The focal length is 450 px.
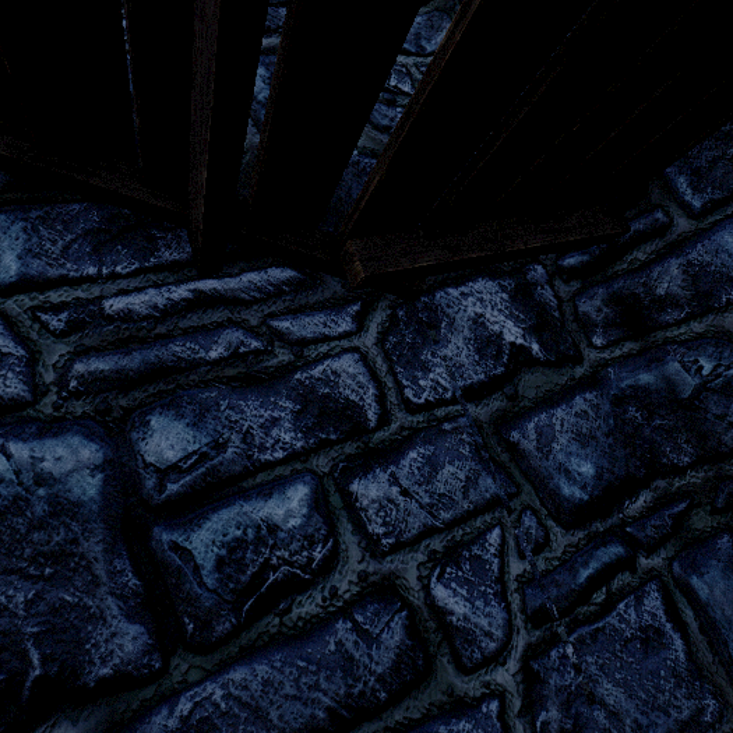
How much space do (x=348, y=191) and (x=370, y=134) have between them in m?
0.45

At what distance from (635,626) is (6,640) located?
87.1 inches

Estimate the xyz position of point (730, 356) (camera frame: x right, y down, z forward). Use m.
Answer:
(1.67, -0.06, 2.18)

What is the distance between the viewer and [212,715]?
52.5 inches

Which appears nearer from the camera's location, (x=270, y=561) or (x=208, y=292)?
(x=270, y=561)

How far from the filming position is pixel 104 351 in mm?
1512

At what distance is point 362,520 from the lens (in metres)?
1.67

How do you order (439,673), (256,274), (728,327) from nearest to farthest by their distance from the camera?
(439,673) < (256,274) < (728,327)

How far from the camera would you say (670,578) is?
211cm

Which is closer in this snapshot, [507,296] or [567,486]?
[567,486]

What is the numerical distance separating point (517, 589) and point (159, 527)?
4.38 ft

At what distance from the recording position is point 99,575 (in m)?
1.32

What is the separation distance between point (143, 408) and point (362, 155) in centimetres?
165

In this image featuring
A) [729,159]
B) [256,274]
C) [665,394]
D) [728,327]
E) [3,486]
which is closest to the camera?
[3,486]

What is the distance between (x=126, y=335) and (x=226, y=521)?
746 mm

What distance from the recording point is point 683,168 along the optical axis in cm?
213

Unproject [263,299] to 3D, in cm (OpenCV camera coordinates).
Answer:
(-43, -28, 180)

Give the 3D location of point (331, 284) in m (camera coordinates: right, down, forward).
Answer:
(-0.16, -0.37, 1.95)

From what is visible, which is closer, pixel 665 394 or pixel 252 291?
pixel 252 291

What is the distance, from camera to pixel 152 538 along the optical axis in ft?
4.60

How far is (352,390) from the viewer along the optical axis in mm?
1825

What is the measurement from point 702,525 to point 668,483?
217 mm

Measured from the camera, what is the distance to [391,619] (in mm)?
1606
